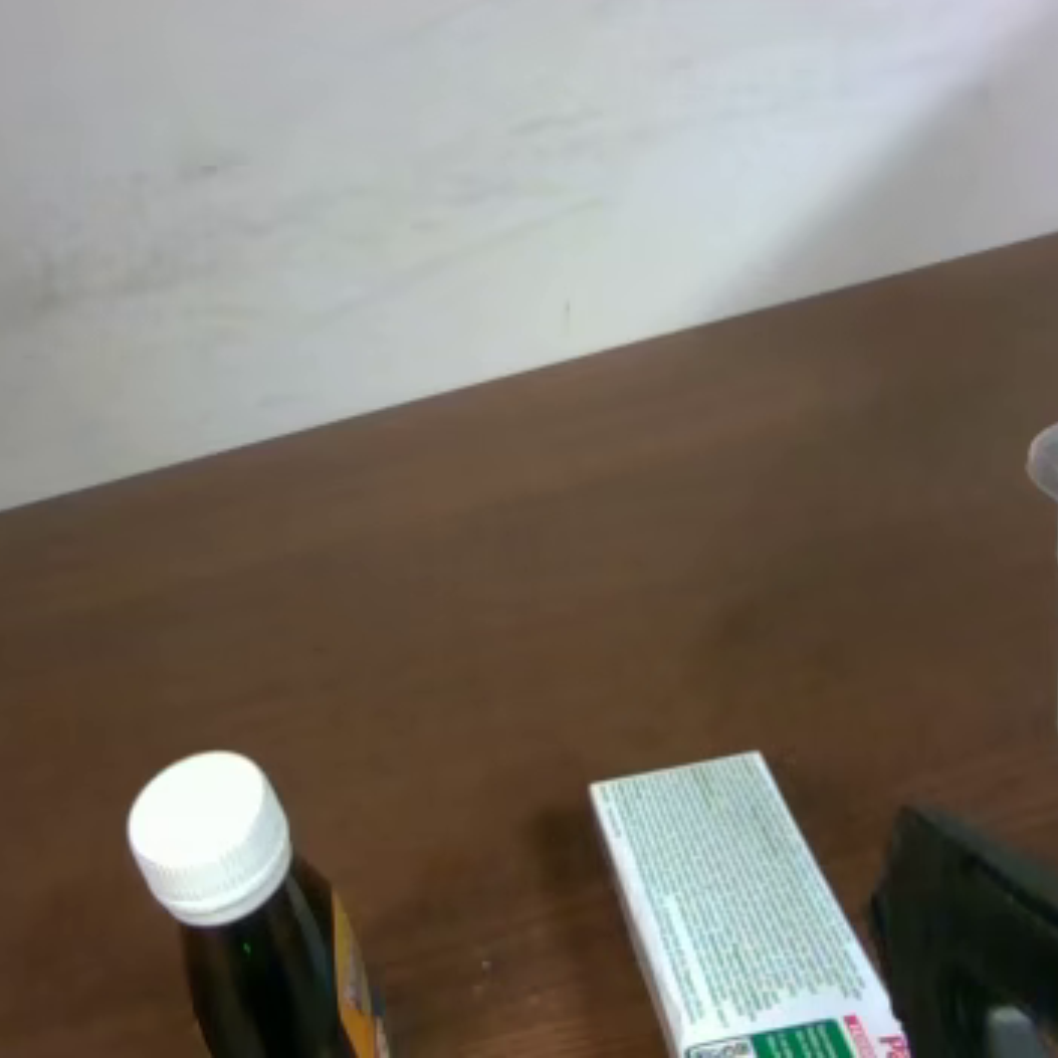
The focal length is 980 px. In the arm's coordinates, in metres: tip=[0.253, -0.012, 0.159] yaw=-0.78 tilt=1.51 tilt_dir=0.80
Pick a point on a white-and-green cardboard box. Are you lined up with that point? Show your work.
White-and-green cardboard box: at (761, 981)
Going straight down, the gripper lands: below the picture
Offset right in the picture ≈ 0.051 m
Offset up in the picture ≈ 0.080 m
Picture right, in the arm's axes = (cos(yaw), sin(yaw)) = (cos(-0.78), sin(-0.78)) = (0.711, -0.703)
Picture up, in the arm's axes = (-sin(yaw), cos(yaw)) = (0.703, 0.711)
Move = offset right × picture right + offset up × picture up = 0.051 × (0.711, -0.703) + 0.080 × (0.703, 0.711) = (0.093, 0.021) m
Goal = tip + move = (0.253, -0.012) + (0.093, 0.021) = (0.346, 0.009) m
Distance to move = √(0.093² + 0.021²) = 0.095 m
Lined up (within 0.02 m)? 0.095 ≥ 0.02, so no
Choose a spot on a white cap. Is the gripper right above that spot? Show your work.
White cap: at (206, 815)
Going straight down, the gripper lands: below the picture
Offset right in the picture ≈ -0.048 m
Offset up in the picture ≈ 0.060 m
Picture right, in the arm's axes = (cos(yaw), sin(yaw)) = (cos(-0.78), sin(-0.78)) = (0.711, -0.703)
Picture up, in the arm's axes = (-sin(yaw), cos(yaw)) = (0.703, 0.711)
Move = offset right × picture right + offset up × picture up = -0.048 × (0.711, -0.703) + 0.060 × (0.703, 0.711) = (0.008, 0.076) m
Goal = tip + move = (0.253, -0.012) + (0.008, 0.076) = (0.261, 0.064) m
Distance to move = √(0.008² + 0.076²) = 0.076 m
Lined up (within 0.02 m)? 0.076 ≥ 0.02, so no
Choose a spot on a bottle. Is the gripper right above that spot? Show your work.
Bottle: at (272, 963)
Going straight down, the gripper lands: below the picture
Offset right in the picture ≈ -0.045 m
Offset up in the picture ≈ 0.053 m
Picture right, in the arm's axes = (cos(yaw), sin(yaw)) = (cos(-0.78), sin(-0.78)) = (0.711, -0.703)
Picture up, in the arm's axes = (-sin(yaw), cos(yaw)) = (0.703, 0.711)
Move = offset right × picture right + offset up × picture up = -0.045 × (0.711, -0.703) + 0.053 × (0.703, 0.711) = (0.005, 0.069) m
Goal = tip + move = (0.253, -0.012) + (0.005, 0.069) = (0.258, 0.057) m
Distance to move = √(0.005² + 0.069²) = 0.069 m
Lined up (within 0.02 m)? 0.069 ≥ 0.02, so no
